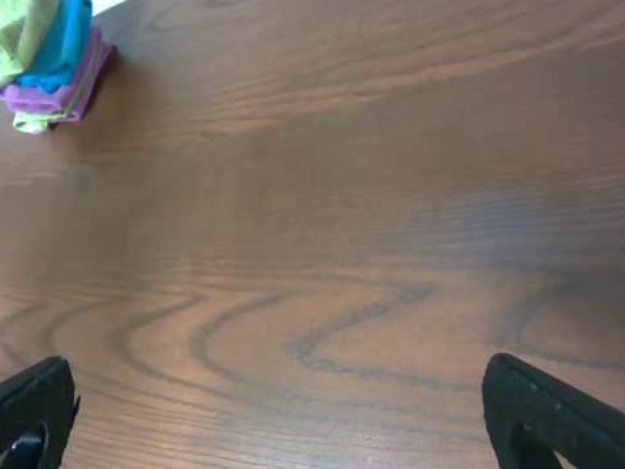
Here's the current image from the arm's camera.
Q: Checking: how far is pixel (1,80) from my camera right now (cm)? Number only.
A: 53.4
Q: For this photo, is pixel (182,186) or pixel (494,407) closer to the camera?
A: pixel (494,407)
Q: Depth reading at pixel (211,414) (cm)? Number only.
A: 32.4
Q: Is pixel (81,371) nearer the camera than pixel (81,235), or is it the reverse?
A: pixel (81,371)
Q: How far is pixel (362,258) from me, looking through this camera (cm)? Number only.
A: 32.8
